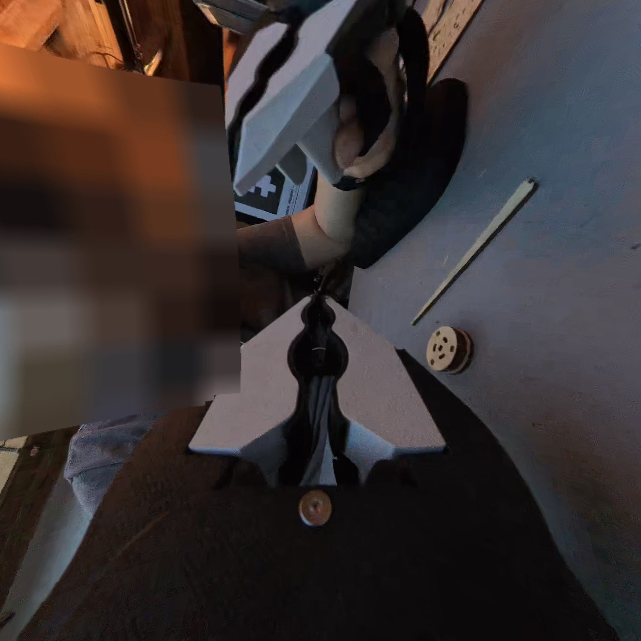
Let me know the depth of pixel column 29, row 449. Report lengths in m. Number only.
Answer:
3.527
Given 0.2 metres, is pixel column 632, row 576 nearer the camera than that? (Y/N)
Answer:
Y
